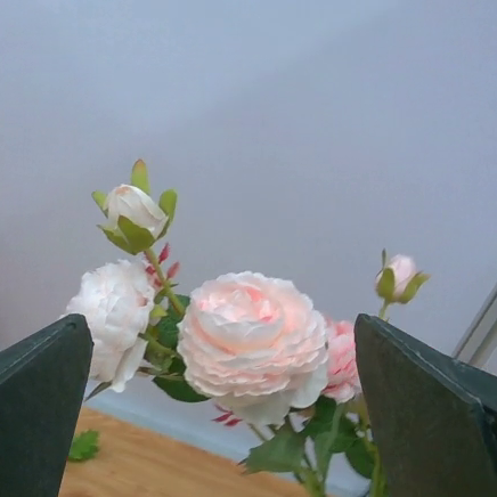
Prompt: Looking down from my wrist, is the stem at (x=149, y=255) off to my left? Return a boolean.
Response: true

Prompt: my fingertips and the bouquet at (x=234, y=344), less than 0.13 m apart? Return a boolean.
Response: true

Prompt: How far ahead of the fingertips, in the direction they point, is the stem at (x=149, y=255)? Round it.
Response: approx. 0.08 m

